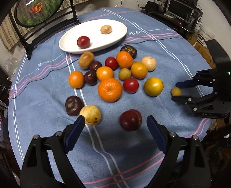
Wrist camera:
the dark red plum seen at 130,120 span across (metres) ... 0.038
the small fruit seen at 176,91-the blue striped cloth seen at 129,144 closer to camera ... blue striped cloth
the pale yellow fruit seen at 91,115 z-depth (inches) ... 5.4
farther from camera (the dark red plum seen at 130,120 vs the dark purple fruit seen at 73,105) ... dark purple fruit
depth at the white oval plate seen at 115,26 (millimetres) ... 291
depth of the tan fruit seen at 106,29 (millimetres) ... 264
